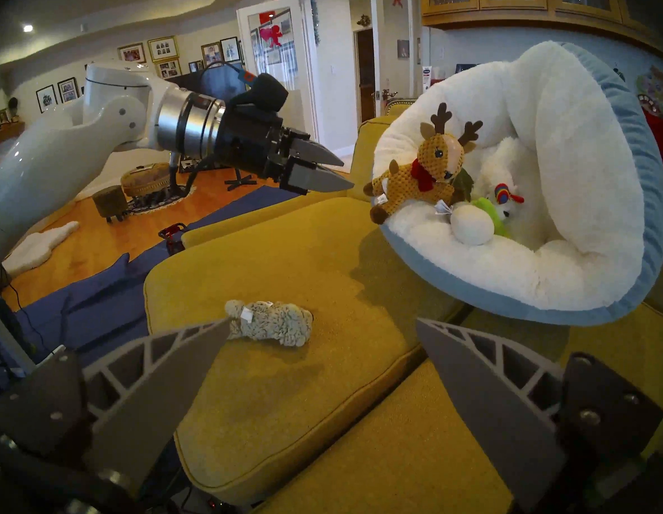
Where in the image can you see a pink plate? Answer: not in the image
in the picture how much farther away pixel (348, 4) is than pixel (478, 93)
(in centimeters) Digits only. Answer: 216.8
